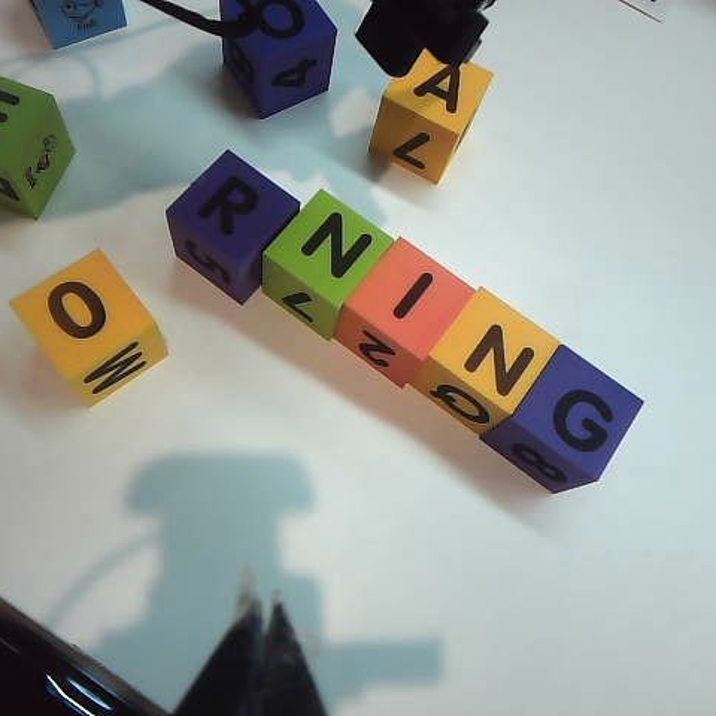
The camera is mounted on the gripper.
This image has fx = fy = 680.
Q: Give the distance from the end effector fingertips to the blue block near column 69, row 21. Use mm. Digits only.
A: 431
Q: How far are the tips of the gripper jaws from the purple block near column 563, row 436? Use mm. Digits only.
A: 252
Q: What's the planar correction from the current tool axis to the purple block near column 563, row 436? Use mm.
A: 115 to the right and 116 down
